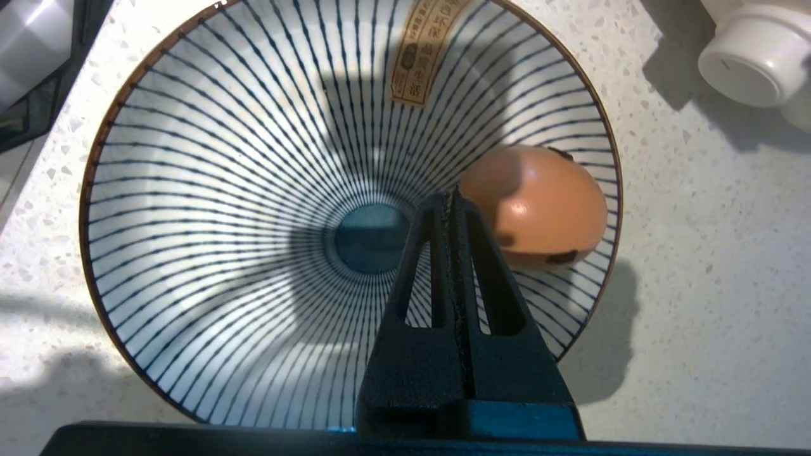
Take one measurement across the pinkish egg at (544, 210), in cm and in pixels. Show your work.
Actual size ~ 4.9 cm
Endpoints: (499, 148), (580, 258)
Size in the image = sqrt((580 - 499)**2 + (258 - 148)**2) = 137 px
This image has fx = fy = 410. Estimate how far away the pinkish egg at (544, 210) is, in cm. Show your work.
Distance from the camera = focal length * actual size / size in the image = 410 * 4.9 / 137 = 14.7 cm
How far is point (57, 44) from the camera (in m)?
0.596
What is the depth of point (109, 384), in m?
0.174
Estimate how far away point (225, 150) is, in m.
0.141
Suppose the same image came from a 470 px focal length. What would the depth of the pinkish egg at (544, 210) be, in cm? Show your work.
Distance from the camera = focal length * actual size / size in the image = 470 * 4.9 / 137 = 16.8 cm
